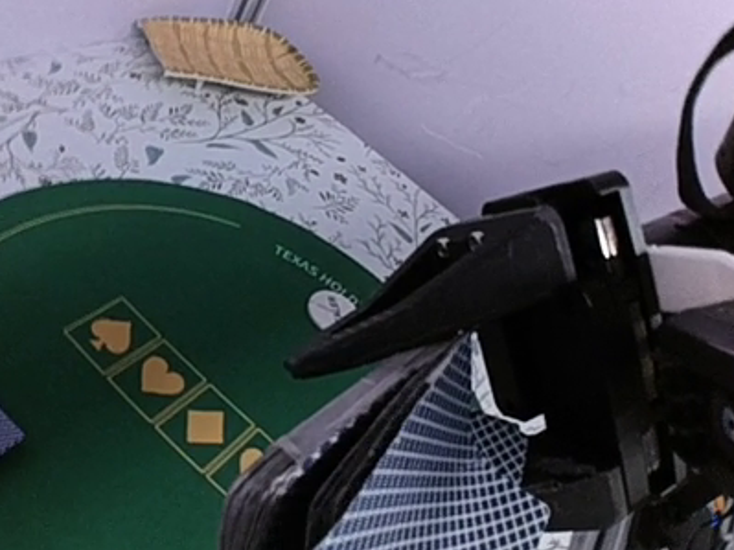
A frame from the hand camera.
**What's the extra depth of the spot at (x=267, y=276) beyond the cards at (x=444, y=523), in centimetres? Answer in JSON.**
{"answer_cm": 38.9}

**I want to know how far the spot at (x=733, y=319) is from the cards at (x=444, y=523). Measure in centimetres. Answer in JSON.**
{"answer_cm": 7.3}

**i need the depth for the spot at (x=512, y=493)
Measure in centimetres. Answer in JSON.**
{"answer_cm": 14.9}

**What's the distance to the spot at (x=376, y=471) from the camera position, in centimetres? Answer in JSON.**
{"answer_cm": 11.2}

